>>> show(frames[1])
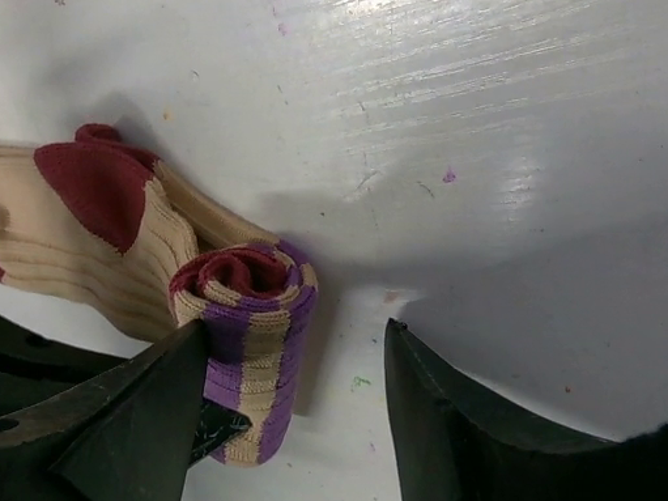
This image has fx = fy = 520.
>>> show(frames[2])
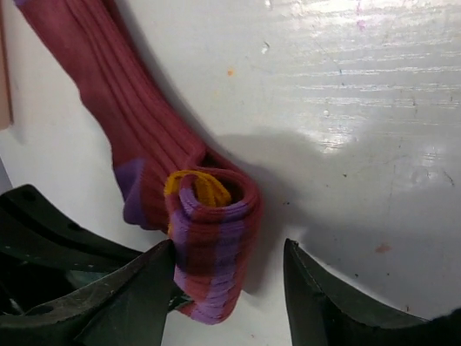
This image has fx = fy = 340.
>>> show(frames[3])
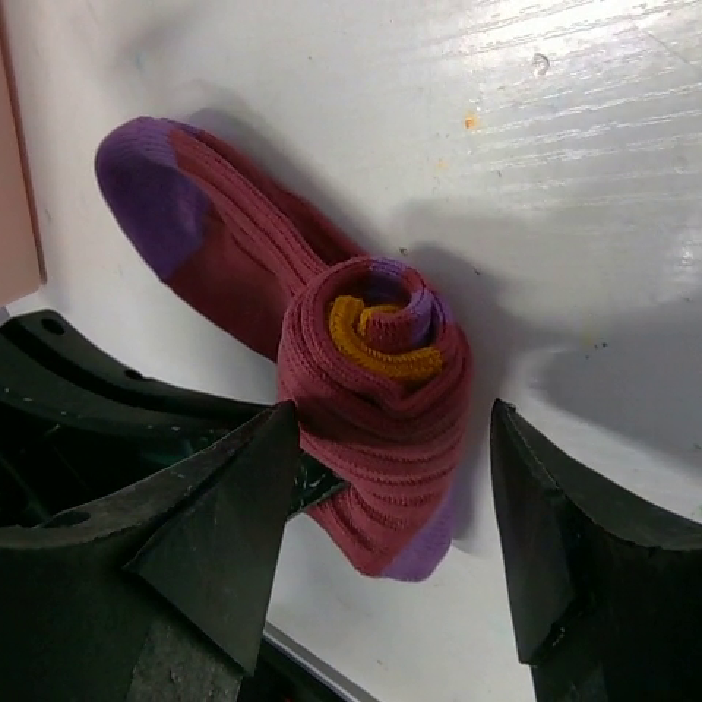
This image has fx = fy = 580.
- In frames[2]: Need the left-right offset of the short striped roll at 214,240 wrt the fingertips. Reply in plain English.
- The left/right displacement of the short striped roll at 214,240 relative to the tool tip is 0.5 centimetres to the left.
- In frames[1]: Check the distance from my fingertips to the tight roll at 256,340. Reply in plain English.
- The tight roll at 256,340 sits 1.1 centimetres from the gripper's fingertips.
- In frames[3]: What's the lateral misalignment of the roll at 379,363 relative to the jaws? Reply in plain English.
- The side-to-side move that centers the gripper on the roll at 379,363 is 0.3 centimetres to the left.
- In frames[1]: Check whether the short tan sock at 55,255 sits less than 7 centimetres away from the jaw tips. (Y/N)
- N
